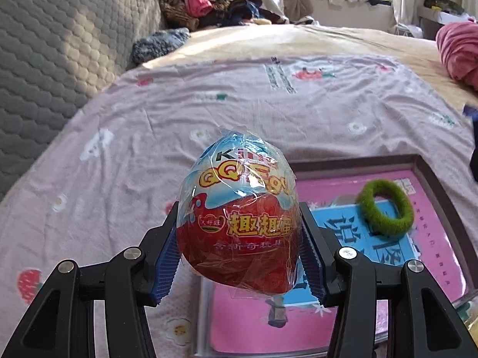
What's the grasp width for the wrapped toy egg? Tell me briefly. Answer: About 5.1 cm, judging by the image.
hey which is further back, the pink tray or the pink strawberry-print sheet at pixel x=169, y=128
Tell me briefly. Answer: I'd go with the pink strawberry-print sheet.
